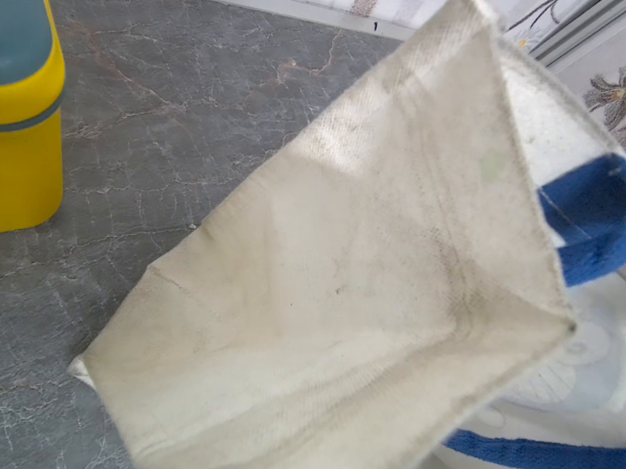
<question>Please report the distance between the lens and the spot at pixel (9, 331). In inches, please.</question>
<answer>Depth: 8.6 inches.</answer>
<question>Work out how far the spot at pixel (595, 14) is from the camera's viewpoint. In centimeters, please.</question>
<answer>I'd estimate 61.9 centimeters.</answer>
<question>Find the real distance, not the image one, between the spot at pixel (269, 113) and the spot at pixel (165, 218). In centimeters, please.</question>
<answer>Approximately 12.5 centimeters.</answer>
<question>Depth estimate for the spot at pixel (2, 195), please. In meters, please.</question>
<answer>0.189 meters or so.</answer>
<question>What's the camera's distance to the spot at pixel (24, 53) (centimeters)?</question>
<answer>Depth: 13.3 centimeters.</answer>
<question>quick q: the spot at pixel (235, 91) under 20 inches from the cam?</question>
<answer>yes</answer>
